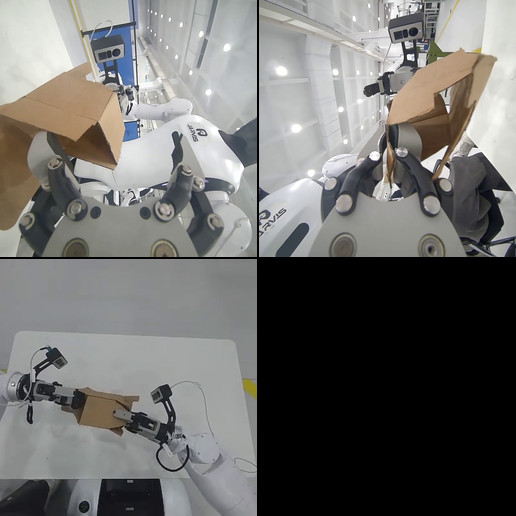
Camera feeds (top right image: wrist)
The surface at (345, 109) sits 15.4 ft from the camera.
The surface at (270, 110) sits 9.6 ft from the camera.
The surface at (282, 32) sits 9.3 ft from the camera.
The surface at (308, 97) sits 12.3 ft from the camera.
